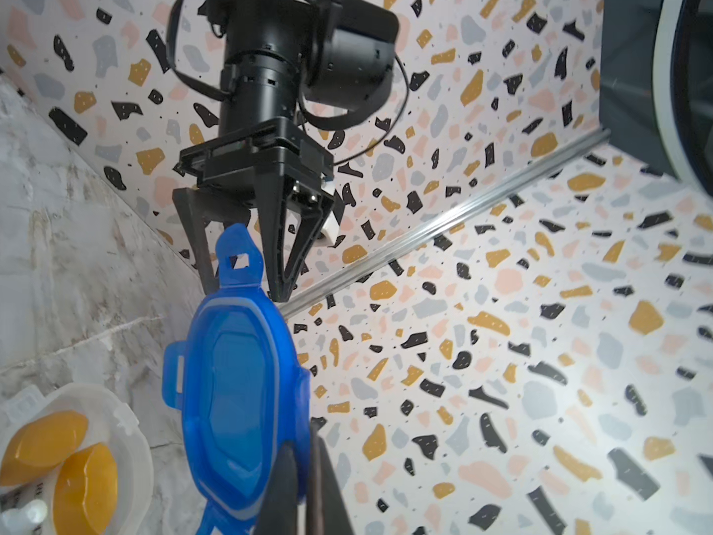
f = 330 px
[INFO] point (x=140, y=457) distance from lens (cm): 17
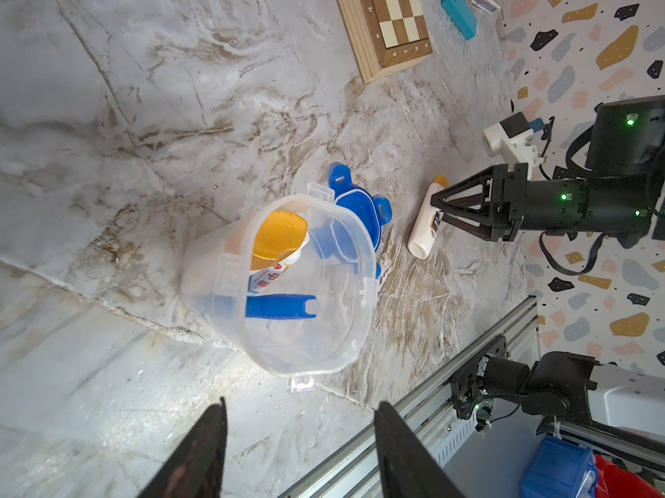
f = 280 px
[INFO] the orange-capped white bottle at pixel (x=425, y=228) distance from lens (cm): 40
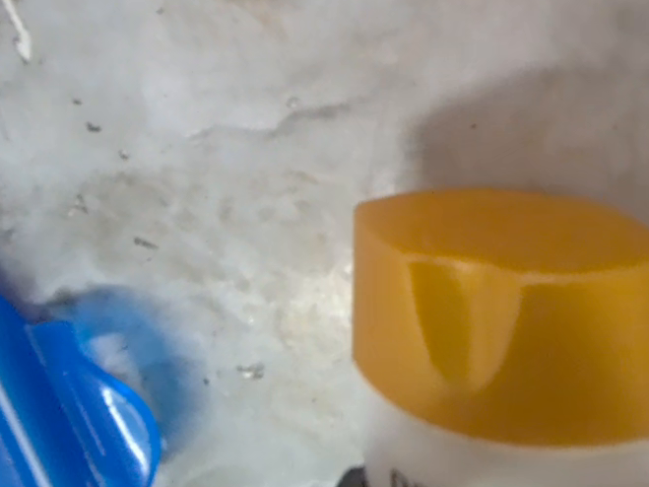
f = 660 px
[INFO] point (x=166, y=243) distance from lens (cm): 12
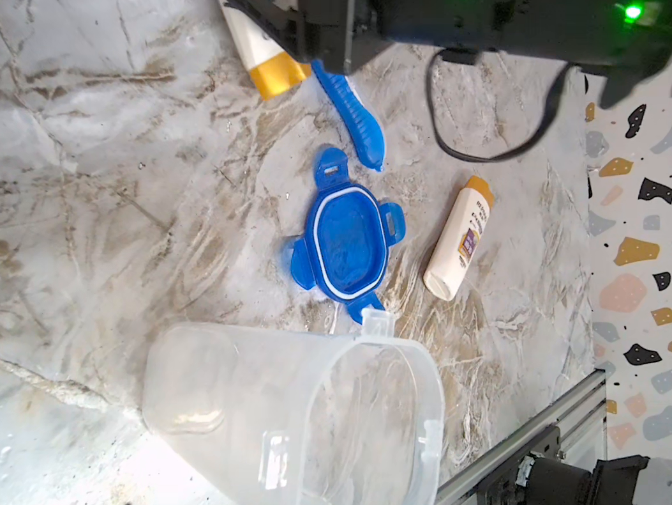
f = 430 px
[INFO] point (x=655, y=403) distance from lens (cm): 73
